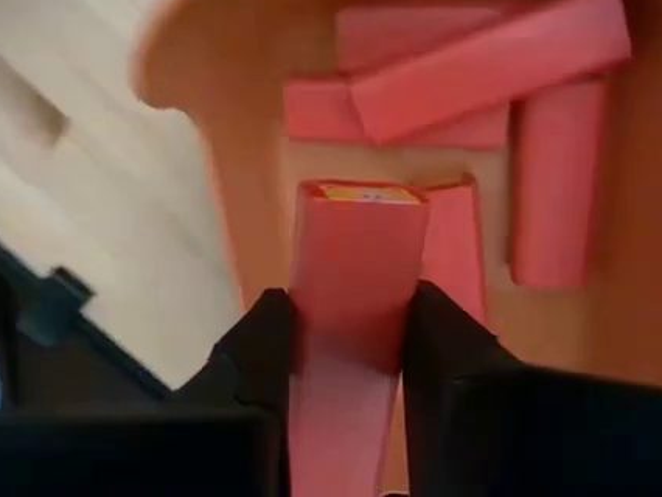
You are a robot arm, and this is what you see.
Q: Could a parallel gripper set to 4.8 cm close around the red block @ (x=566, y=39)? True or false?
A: True
